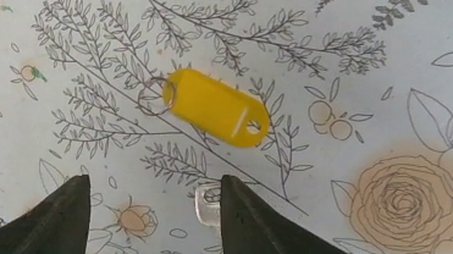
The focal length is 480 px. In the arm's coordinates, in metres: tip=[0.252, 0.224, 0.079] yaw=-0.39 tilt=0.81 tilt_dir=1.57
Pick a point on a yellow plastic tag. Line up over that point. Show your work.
Yellow plastic tag: at (202, 100)
Spot straight below the gripper: (213, 147)
Gap right in the image: about -0.004 m
Gap up in the image: about 0.021 m
Image right, in the arm's axes = (cos(yaw), sin(yaw)) = (cos(-0.39), sin(-0.39)) = (0.925, -0.380)
Image up, in the arm's axes = (-sin(yaw), cos(yaw)) = (0.380, 0.925)
Move = gap right * image right + gap up * image up = -0.004 * (0.925, -0.380) + 0.021 * (0.380, 0.925) = (0.004, 0.021) m
New position = tip + move = (0.252, 0.224) + (0.004, 0.021) = (0.256, 0.245) m
Distance to move = sqrt(0.004^2 + 0.021^2) = 0.021 m
Already lined up (within 0.02 m)? 0.021 >= 0.02, so no
